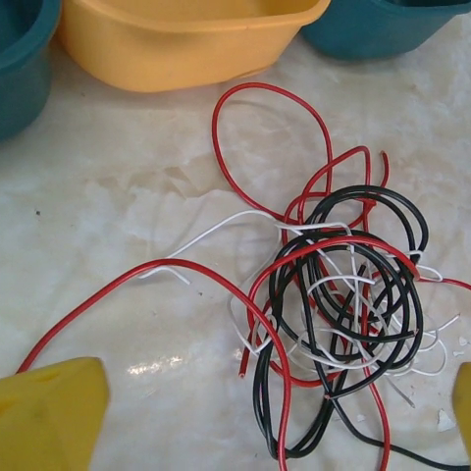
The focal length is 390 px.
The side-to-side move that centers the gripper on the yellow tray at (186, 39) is 0.04m left.
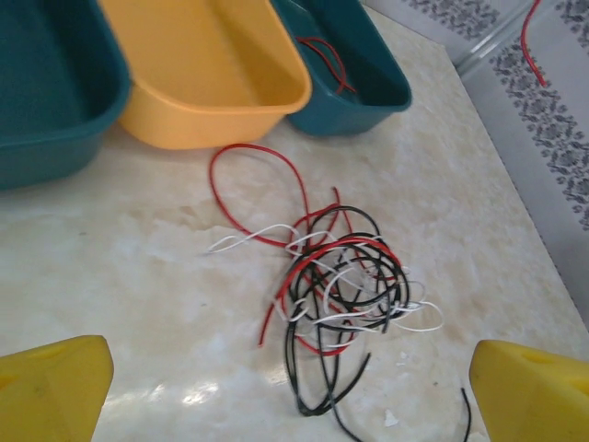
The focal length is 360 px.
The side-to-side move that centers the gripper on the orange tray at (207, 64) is 0.08m left.
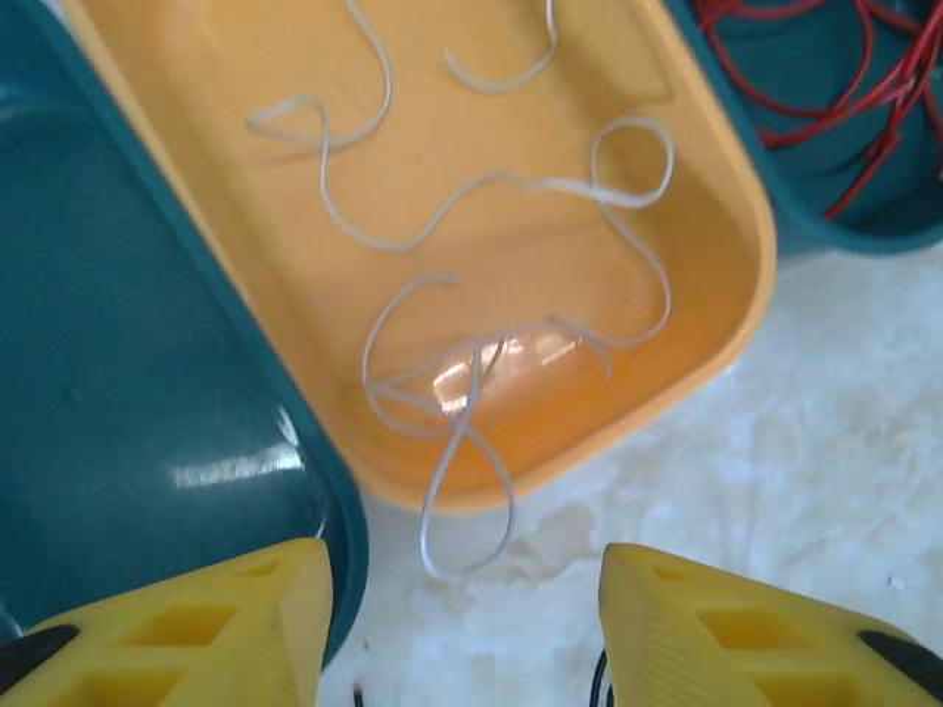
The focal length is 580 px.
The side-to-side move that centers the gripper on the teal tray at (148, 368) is 0.12m left.
